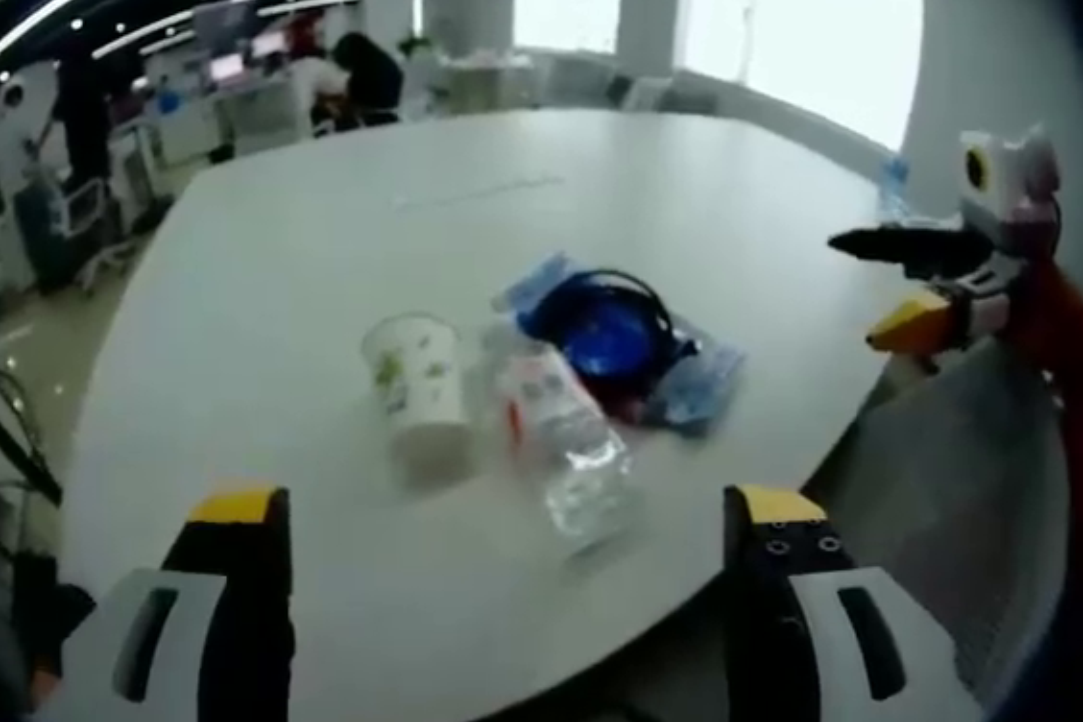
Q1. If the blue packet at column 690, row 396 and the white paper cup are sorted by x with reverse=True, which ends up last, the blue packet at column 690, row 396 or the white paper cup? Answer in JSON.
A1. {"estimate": "the white paper cup"}

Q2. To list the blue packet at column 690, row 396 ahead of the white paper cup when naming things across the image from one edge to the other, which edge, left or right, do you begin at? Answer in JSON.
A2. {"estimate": "right"}

